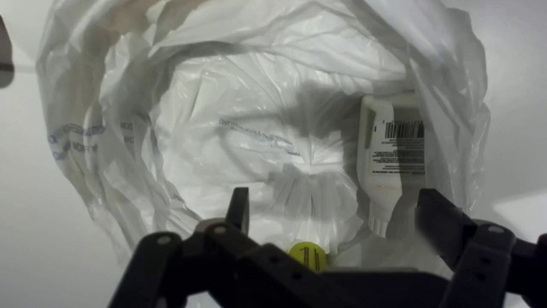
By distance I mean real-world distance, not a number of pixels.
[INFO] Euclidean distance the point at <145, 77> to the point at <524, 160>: 306 mm
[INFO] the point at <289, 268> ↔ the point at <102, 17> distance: 191 mm
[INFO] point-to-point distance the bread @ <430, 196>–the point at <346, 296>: not in this picture
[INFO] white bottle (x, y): <384, 158>
